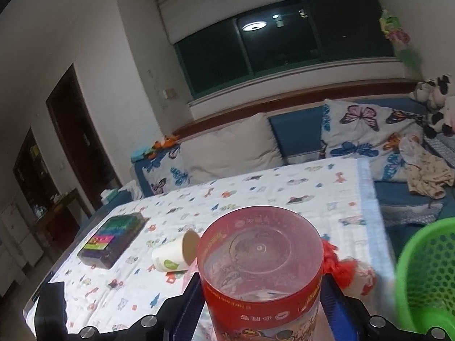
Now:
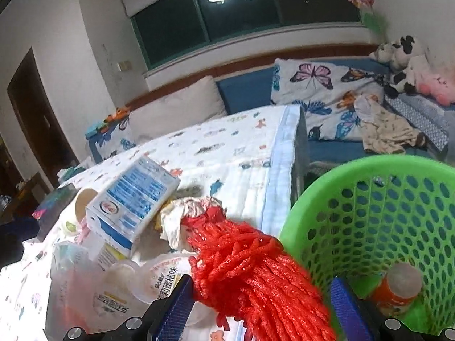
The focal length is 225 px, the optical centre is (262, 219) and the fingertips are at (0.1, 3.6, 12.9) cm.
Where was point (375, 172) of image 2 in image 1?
[441, 231]
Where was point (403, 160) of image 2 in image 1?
out of view
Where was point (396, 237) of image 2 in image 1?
[448, 276]
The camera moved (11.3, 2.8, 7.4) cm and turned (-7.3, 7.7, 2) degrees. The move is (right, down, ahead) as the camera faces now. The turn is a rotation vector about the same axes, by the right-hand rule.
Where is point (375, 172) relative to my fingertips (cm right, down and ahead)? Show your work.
Same point in image 1: (441, 231)
Lens distortion: too large to triangulate
Depth ≈ 22.5 cm
Right of the camera ≈ 12.7 cm
Down from the camera ≈ -5.3 cm
From the fingertips = (right, down, depth) - fingertips = (12.7, -5.3, 22.5) - (0.1, 3.6, 12.9) = (12.6, -8.9, 9.6) cm
Between the fingers? no
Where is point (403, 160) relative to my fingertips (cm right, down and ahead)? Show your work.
Same point in image 1: out of view, so can't triangulate
Depth ≈ 21.4 cm
Right of the camera ≈ 16.2 cm
Down from the camera ≈ -6.9 cm
From the fingertips = (right, down, depth) - fingertips = (16.2, -6.9, 21.4) - (0.1, 3.6, 12.9) = (16.1, -10.5, 8.5) cm
Between the fingers? no
